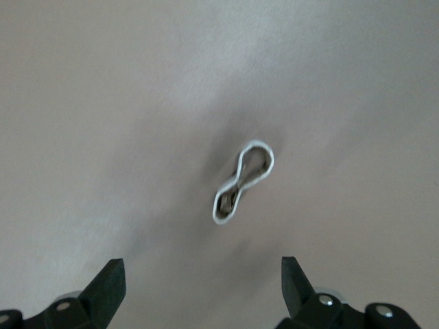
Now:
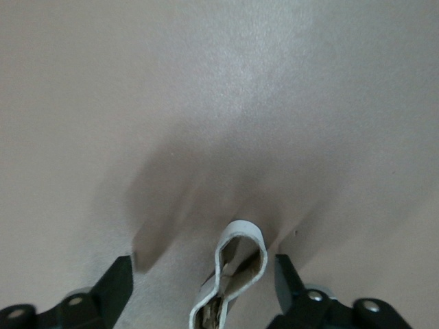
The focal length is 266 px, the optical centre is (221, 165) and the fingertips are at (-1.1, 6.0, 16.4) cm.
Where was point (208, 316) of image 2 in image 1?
[225, 201]
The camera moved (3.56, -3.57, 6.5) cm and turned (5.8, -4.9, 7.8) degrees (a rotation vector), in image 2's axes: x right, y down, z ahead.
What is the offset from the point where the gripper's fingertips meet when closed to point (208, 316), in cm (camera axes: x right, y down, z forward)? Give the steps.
Match in image 1: (225, 201)
Lens distortion: small
With the camera's turn undone = (225, 201) rotated by (-5.8, 4.9, -7.8) degrees = (255, 227)
Disparity in y = 227 - 316 = -89 px
Pixels from centre = 227 - 165 = 62 px
Depth = (focal length * move down - pixels from centre * move ahead) / disparity = (266 * (-3.57) - 62 * 6.5) / (-89) = (-949.62 - 403) / (-89) = -1352.62 / (-89) = 15.2 cm
Right of the camera = (x - centre x) * depth / focal length = (208 - 221) * 15.2 / 266 = -0.7 cm
Down from the camera = (y - centre y) * depth / focal length = (316 - 165) * 15.2 / 266 = 8.6 cm
From the fingertips = (right, down, depth) - fingertips = (-0.7, 8.6, 15.2) - (-1.1, 6.0, 16.4) = (0.4, 2.6, -1.2) cm
Between the fingers? no
